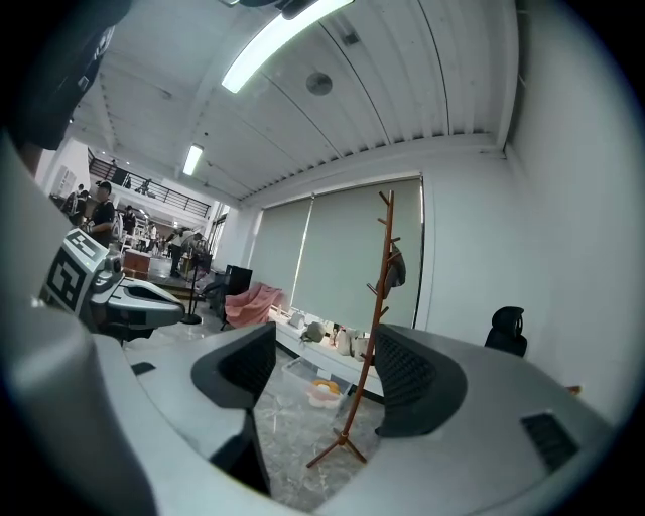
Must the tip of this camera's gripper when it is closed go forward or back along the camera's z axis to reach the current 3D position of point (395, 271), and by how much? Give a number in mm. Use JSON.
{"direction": "forward", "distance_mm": 634}

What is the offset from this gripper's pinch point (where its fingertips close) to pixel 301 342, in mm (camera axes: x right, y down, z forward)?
(-296, 1188, 1815)

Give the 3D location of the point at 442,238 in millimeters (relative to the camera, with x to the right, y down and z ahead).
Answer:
(1163, -139, 1264)

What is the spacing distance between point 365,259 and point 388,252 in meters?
1.192

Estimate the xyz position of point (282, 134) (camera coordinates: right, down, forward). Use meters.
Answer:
(-0.594, -1.710, 1.843)

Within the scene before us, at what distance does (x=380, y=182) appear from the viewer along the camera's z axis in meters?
2.013

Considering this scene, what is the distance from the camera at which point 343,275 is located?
2.082 m

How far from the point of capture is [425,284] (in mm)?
1275

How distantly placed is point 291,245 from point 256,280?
4.219 feet

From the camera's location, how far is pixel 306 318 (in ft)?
7.437

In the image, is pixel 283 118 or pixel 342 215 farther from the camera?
pixel 342 215

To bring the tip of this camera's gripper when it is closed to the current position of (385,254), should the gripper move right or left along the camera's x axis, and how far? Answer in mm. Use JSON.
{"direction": "right", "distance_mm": 337}

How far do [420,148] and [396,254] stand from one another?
166.8cm

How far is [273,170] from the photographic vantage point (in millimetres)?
2795

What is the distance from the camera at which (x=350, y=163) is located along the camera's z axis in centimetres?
205.7

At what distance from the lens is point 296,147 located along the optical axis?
2.096 meters

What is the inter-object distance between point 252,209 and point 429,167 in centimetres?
407.2

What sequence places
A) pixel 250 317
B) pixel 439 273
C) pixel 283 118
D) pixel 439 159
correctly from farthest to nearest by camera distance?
pixel 250 317 > pixel 283 118 > pixel 439 159 > pixel 439 273

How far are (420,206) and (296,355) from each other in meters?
2.616

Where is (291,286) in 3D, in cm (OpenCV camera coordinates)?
(-55.4, 59.2, 257.3)

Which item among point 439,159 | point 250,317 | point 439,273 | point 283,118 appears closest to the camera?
point 439,273

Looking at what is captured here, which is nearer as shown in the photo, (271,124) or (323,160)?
(271,124)

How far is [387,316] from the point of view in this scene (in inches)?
64.60

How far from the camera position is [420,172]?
1640mm

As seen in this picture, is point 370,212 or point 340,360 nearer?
point 340,360

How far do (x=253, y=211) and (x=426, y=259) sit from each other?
4.040 meters

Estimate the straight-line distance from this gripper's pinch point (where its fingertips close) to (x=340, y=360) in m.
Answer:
1.897
